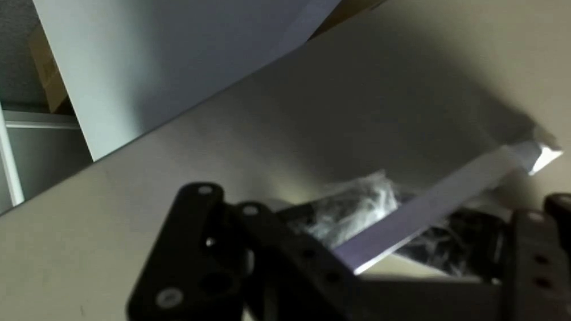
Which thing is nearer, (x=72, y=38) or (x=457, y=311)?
(x=457, y=311)

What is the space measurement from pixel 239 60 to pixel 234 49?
0.050 feet

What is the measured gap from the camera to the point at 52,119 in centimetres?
137.0

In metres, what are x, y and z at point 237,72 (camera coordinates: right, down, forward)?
(-0.051, -0.093, 0.438)

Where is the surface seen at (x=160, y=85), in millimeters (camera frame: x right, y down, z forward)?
(-152, -92, 505)

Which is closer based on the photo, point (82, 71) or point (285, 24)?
point (285, 24)

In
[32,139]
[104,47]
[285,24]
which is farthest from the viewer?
[32,139]

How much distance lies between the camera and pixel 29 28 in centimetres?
115.1

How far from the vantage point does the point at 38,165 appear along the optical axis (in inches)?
49.94

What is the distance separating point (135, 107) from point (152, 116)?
36mm

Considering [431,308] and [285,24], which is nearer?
[431,308]

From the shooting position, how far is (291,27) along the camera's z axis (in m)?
0.397

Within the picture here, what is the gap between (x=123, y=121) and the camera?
1.779 feet

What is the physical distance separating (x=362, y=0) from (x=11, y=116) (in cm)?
131.1

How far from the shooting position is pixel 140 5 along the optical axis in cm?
53.0

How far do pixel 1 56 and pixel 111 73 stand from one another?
87.8cm

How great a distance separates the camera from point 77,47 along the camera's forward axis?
609 mm

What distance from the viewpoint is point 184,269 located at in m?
0.095

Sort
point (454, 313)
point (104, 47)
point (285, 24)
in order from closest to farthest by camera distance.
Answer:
point (454, 313), point (285, 24), point (104, 47)

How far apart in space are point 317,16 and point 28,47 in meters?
1.146

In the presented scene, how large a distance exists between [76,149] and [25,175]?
18.0cm

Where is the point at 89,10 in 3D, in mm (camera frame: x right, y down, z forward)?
(-283, -217, 595)

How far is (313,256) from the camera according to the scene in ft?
0.308
